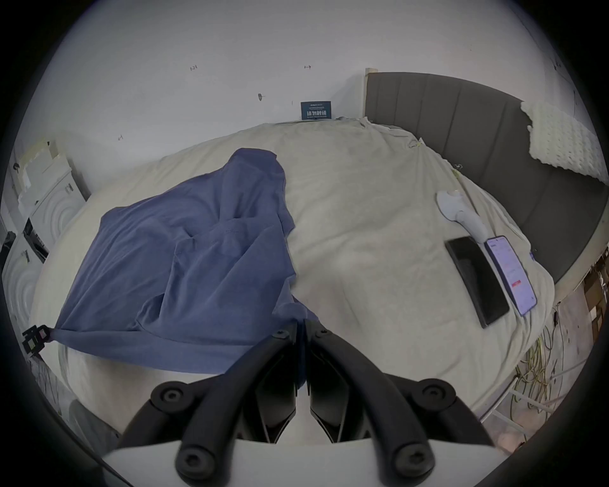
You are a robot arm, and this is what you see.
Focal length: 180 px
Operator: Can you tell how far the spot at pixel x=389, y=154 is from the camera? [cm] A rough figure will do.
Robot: About 43 cm from the camera.
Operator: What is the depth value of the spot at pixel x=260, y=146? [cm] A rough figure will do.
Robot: Around 54 cm.
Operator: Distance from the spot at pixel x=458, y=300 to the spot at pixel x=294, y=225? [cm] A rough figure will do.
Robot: That's roughly 27 cm.
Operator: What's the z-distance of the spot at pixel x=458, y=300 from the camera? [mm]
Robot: 181 mm or so.
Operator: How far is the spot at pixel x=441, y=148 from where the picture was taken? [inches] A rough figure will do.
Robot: Maybe 16 in.
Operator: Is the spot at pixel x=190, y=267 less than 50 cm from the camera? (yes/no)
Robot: yes
